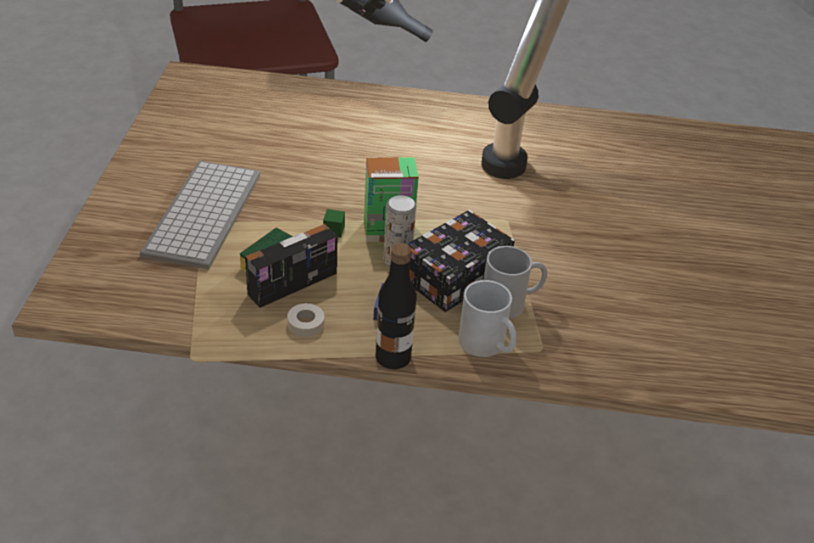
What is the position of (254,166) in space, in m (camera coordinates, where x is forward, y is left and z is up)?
(2.024, 0.311, 0.214)

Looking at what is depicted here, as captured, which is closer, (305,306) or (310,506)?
(305,306)

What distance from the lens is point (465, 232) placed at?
1775 millimetres

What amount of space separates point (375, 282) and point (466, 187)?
351 mm

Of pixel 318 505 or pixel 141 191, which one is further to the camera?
pixel 318 505

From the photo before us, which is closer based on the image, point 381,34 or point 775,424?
point 775,424

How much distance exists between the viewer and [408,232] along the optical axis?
5.751 feet

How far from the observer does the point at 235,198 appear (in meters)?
1.911

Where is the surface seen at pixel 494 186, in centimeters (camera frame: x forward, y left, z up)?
(202.4, -18.0, 17.4)

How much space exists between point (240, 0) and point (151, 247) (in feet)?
8.275

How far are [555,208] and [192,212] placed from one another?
711 mm

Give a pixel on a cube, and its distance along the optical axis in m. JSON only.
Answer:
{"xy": [335, 221], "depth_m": 1.847}

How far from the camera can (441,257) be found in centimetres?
171.8

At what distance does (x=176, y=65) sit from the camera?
230.7cm

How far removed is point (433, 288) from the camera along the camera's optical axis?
1722 mm

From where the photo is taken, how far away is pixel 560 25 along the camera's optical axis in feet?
13.330

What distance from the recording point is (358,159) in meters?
2.067

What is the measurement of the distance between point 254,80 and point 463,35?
6.028ft
